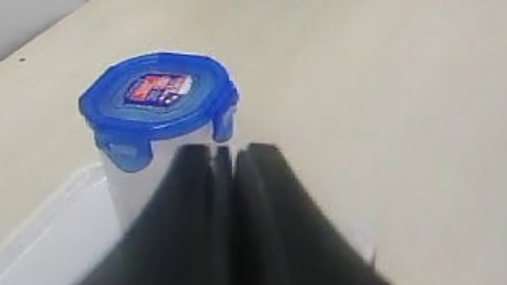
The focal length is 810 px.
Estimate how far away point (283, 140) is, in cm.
71.1
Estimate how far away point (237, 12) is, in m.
0.955
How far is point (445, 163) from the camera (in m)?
0.662
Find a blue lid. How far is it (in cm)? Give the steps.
Location: (163, 94)
Edges: (94, 129), (231, 81)
Size in the image = √((231 − 94)² + (129 − 81)²) = 145 px
Physical size ≈ 8.2 cm
Depth = focal length × physical size / size in the image = 810 × 8.2 / 145 = 45.8 cm
